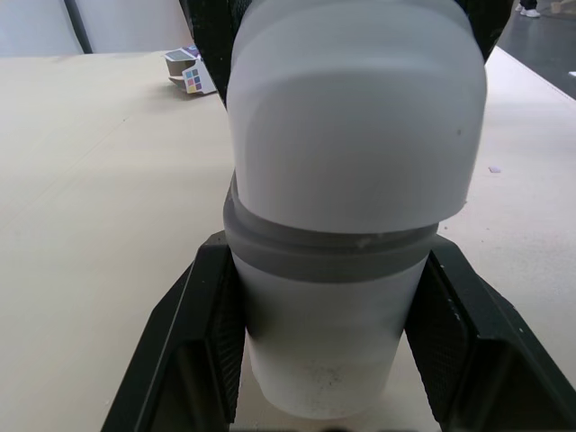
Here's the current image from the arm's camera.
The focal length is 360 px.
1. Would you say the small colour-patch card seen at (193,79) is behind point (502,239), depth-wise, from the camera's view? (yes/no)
Yes
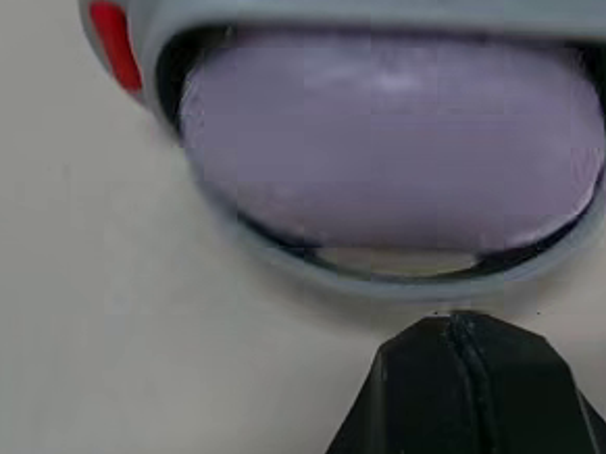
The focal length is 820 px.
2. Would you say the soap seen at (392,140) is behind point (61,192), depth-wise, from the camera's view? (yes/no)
No
